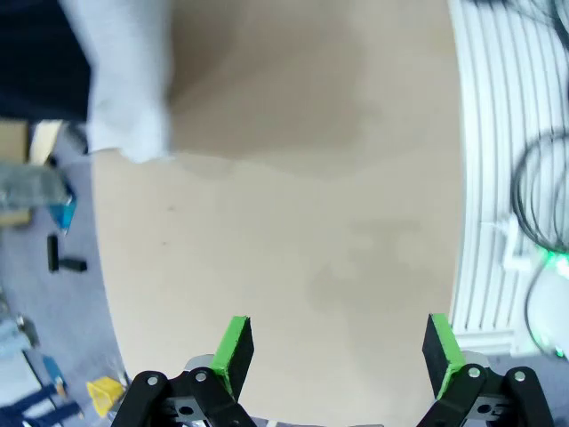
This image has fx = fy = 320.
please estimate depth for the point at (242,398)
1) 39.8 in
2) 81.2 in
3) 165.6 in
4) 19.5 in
4
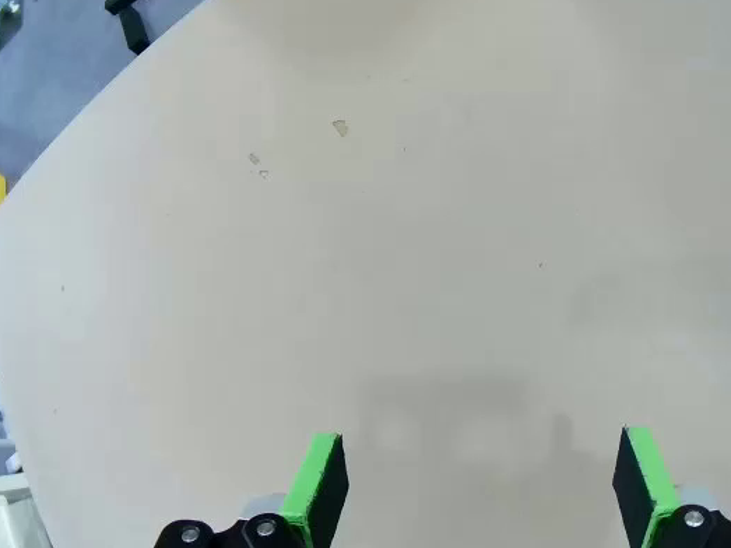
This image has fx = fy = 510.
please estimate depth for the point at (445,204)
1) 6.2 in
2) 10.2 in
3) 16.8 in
2
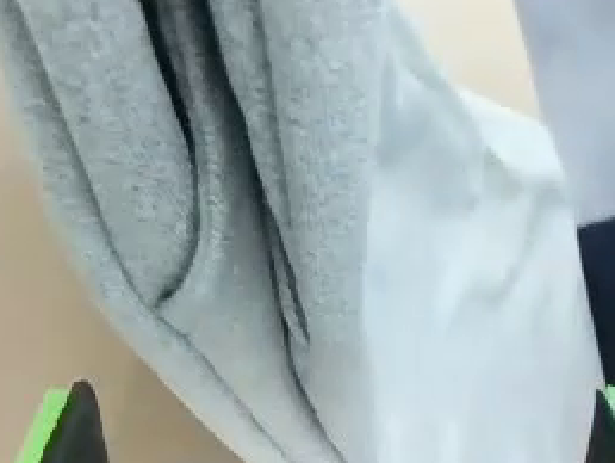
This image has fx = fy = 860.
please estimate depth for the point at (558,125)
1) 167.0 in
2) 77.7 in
2
